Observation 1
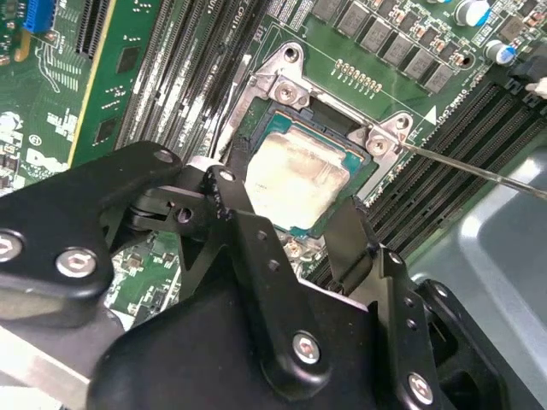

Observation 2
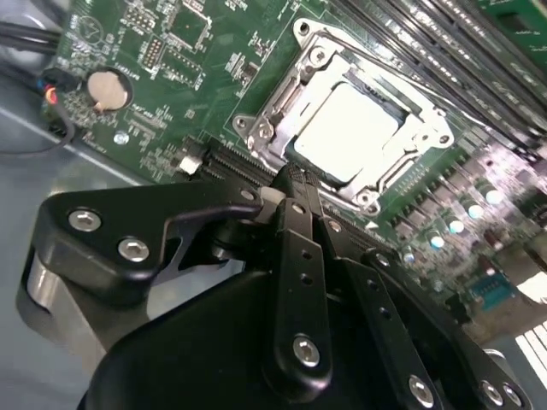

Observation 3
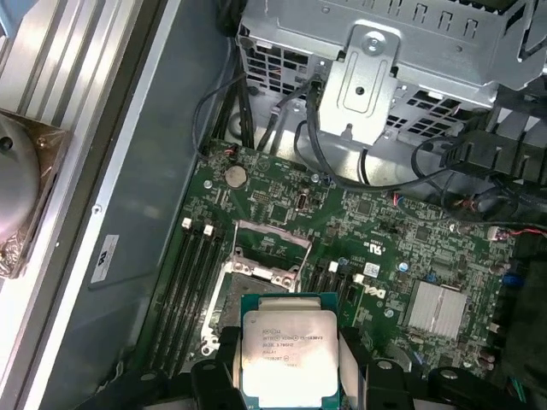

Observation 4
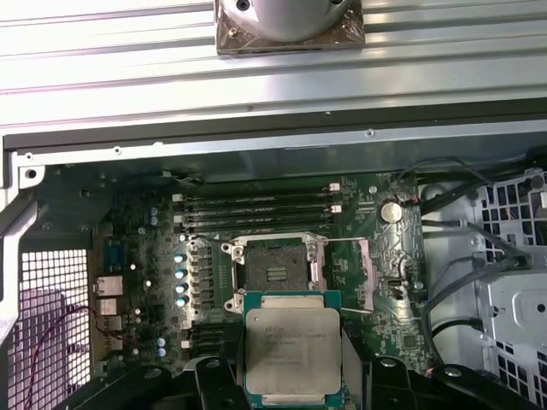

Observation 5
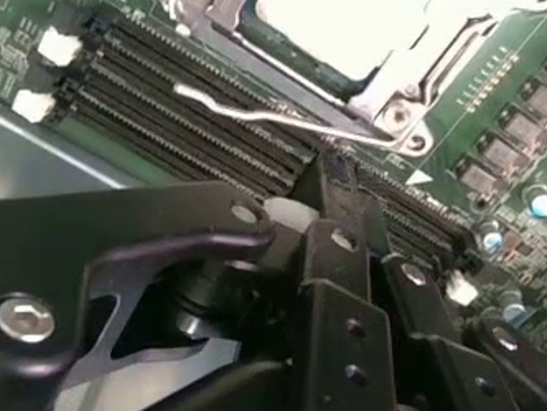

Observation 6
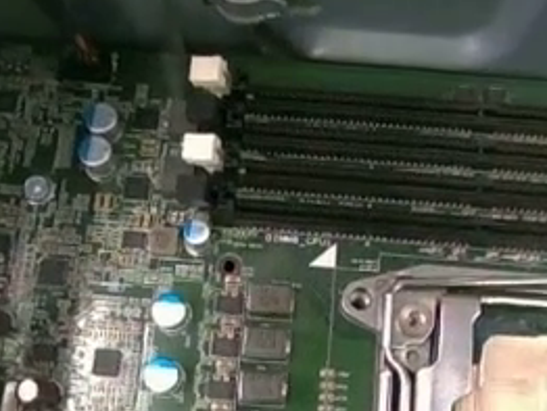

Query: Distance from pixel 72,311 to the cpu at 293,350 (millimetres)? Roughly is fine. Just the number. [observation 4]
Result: 202
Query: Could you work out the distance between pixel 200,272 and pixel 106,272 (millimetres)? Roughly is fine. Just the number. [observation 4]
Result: 86
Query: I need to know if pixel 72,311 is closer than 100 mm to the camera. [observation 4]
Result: no
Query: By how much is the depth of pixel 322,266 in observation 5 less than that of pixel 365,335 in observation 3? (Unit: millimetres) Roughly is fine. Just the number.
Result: 199
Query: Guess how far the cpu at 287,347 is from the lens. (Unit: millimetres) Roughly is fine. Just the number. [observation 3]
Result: 153
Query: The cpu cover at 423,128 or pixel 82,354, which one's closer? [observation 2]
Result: pixel 82,354
